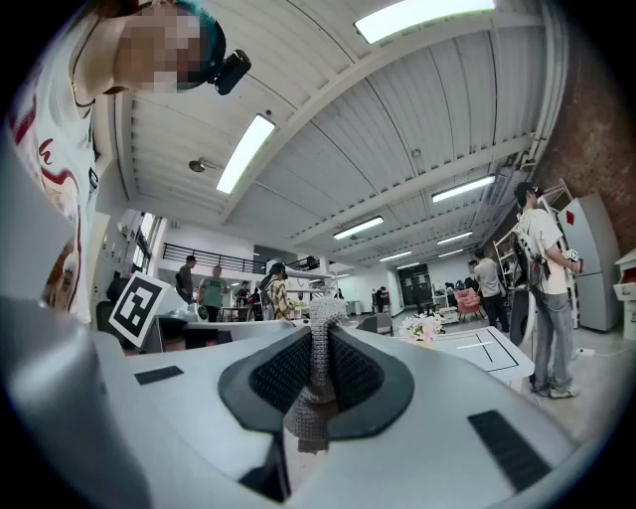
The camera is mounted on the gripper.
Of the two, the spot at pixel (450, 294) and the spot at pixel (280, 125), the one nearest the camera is the spot at pixel (280, 125).
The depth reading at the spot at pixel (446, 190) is 6.6 ft.
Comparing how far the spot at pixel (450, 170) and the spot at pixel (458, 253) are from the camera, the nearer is the spot at pixel (450, 170).
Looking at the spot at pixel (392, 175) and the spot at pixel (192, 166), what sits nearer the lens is the spot at pixel (192, 166).
